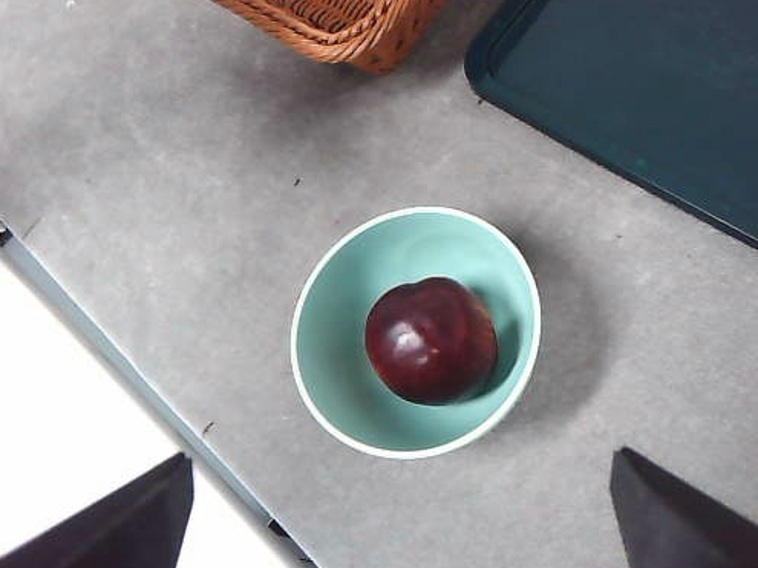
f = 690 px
The side offset from the fingertips to the dark tray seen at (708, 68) works out to 6.2in to the right.
For the fingers to line up with the brown woven wicker basket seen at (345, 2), the hand should shift 1.5in to the left.
For the arm to point straight at the dark tray, its up/down shift in the gripper's own frame is 2.3in up.
Relative to the gripper, the glossy maroon plum is on the right.
